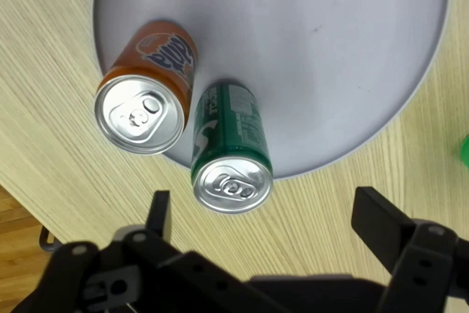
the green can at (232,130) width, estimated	51 mm.
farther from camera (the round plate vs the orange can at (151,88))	The round plate.
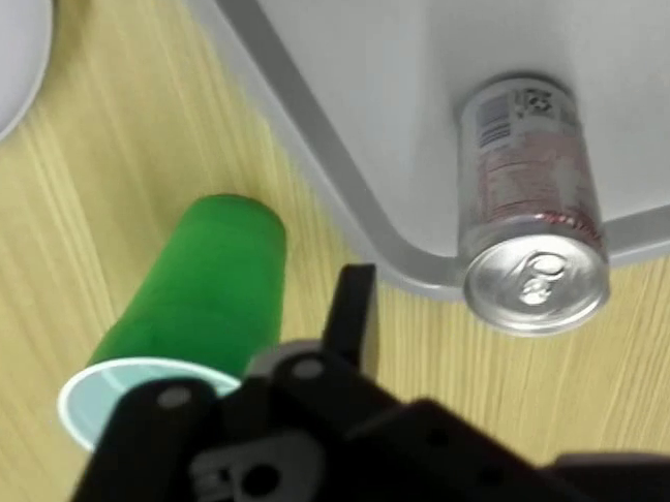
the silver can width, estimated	52 mm.
